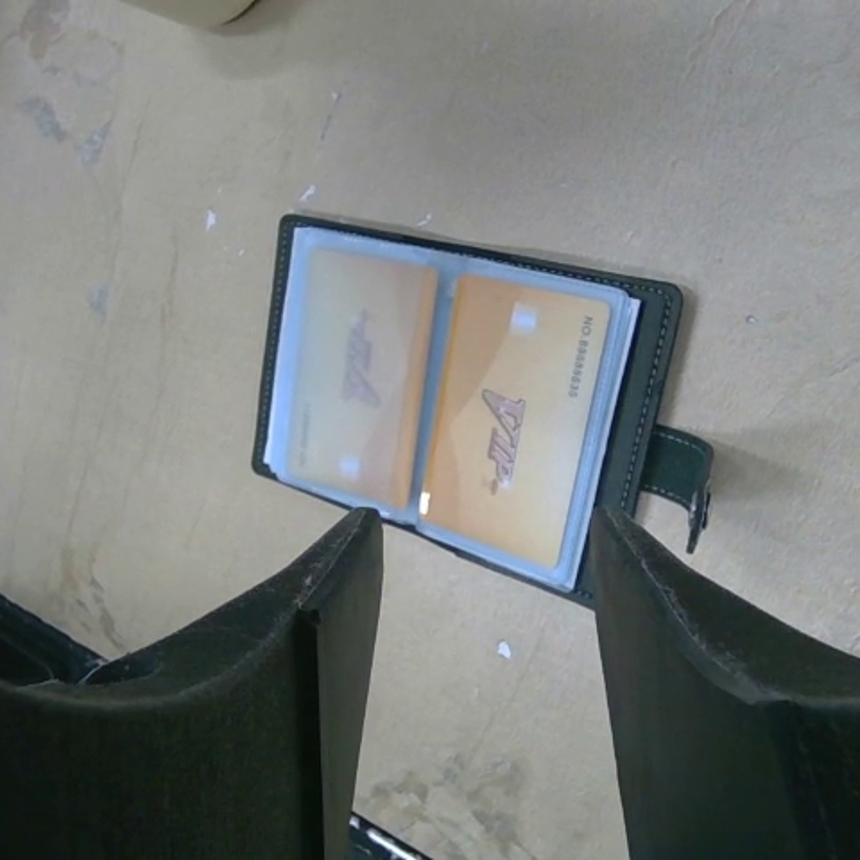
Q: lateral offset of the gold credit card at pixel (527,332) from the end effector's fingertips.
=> right: 1.3 centimetres
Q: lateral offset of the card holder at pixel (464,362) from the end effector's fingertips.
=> left: 0.8 centimetres
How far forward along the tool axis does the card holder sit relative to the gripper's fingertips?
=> approximately 10.2 centimetres
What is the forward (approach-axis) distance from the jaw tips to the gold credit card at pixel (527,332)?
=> approximately 10.0 centimetres
